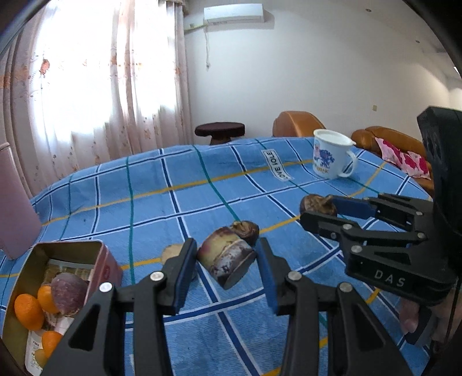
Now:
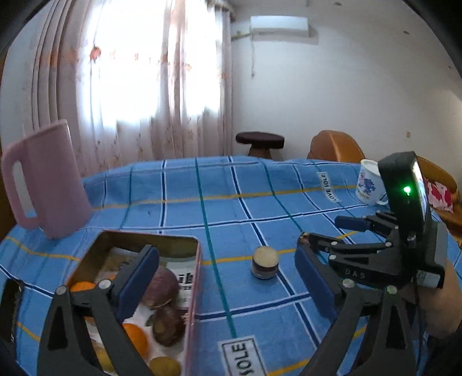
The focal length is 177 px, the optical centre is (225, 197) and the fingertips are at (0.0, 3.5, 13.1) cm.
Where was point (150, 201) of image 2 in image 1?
[86, 208]
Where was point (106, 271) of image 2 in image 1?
[45, 284]
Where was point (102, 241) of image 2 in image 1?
[37, 255]
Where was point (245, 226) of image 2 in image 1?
[171, 221]
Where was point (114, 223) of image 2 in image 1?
[56, 236]
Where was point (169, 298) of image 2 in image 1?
[78, 307]
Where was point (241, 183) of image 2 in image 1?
[173, 174]
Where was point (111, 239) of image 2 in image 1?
[45, 251]
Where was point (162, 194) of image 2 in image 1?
[96, 200]
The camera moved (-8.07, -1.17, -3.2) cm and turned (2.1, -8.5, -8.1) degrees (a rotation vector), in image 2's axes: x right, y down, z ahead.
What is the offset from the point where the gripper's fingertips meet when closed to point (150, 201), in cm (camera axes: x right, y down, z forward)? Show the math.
Match in image 1: (86, 208)
Lens distortion: too large to triangulate
Depth ≈ 34.1 cm
Right of the camera ≈ -15.5 cm
Down from the camera ≈ 0.7 cm
Offset = (right, down, depth) - fingertips = (-15.5, 0.7, 34.1) - (0.0, 3.5, 13.1) = (-15.5, -2.8, 21.0) cm
Between the fingers? no
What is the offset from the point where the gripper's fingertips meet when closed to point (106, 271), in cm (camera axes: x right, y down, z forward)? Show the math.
Match in image 1: (45, 284)
Lens distortion: too large to triangulate
Depth ≈ 18.7 cm
Right of the camera ≈ -16.5 cm
Down from the camera ≈ 10.2 cm
Offset = (right, down, depth) - fingertips = (-16.5, 10.2, 18.7) - (0.0, 3.5, 13.1) = (-16.5, 6.7, 5.6) cm
Between the fingers? no
